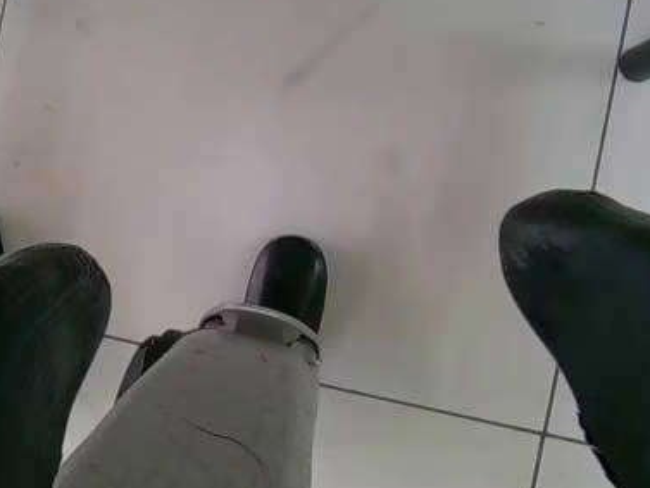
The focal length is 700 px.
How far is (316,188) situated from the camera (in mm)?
624

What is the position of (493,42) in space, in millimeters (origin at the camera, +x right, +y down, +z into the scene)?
(146, -176, 616)

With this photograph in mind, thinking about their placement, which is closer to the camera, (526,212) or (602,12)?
(526,212)

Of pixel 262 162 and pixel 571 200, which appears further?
pixel 262 162

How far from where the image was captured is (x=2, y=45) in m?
0.62

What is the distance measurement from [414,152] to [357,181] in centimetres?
5.6

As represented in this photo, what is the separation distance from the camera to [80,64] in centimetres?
62.3

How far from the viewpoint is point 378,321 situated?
0.63m

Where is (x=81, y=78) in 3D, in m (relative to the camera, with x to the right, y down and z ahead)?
(-0.227, -0.155, 0.623)

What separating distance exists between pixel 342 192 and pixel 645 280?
548mm

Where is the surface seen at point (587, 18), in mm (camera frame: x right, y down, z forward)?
(223, -194, 612)

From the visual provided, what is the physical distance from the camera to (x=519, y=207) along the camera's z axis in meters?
0.10

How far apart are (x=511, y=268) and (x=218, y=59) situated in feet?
1.83

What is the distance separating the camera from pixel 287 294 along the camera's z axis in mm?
602

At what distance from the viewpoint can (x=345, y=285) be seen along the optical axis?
626 mm

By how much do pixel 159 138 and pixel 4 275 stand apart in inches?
22.10

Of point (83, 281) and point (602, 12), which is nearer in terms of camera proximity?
point (83, 281)

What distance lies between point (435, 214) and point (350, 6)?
0.660 ft

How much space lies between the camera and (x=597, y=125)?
2.013 feet

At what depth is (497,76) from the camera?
2.025ft

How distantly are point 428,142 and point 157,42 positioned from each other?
26.3 centimetres
